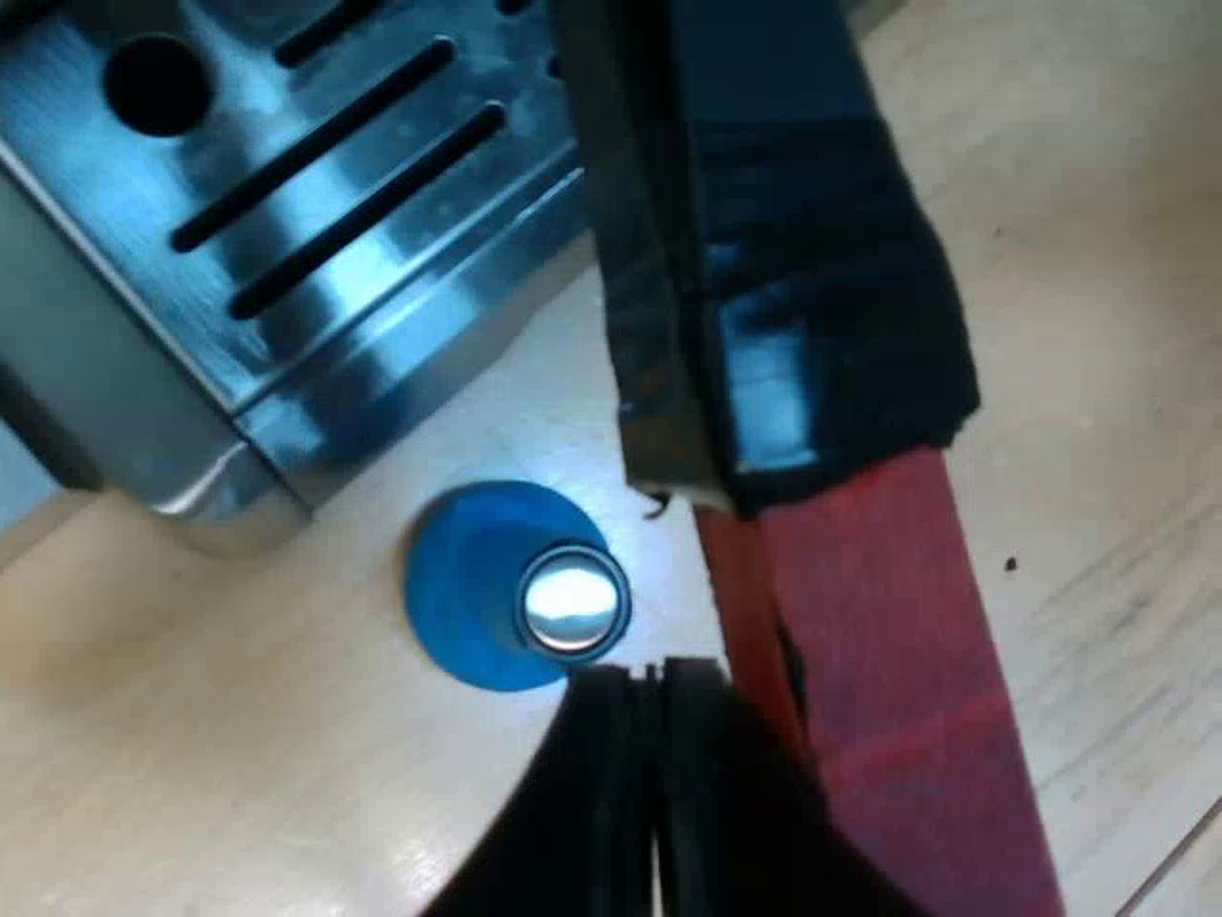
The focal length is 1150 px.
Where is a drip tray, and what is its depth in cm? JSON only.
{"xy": [325, 211], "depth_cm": 21.9}
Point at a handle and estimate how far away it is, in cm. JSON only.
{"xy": [802, 362], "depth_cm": 9.2}
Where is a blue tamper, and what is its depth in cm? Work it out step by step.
Pixel: (470, 593)
Edge pixels: (414, 637), (597, 530)
Apparent size = sqrt((597 - 414)^2 + (637 - 530)^2) = 212 px
Actual size ≈ 5.2 cm
Depth = focal length * actual size / apparent size = 1150 * 5.2 / 212 = 28.2 cm
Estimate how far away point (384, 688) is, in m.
0.276
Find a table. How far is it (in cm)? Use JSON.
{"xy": [191, 763], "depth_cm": 26.3}
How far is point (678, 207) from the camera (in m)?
0.092
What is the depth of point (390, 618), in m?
0.277
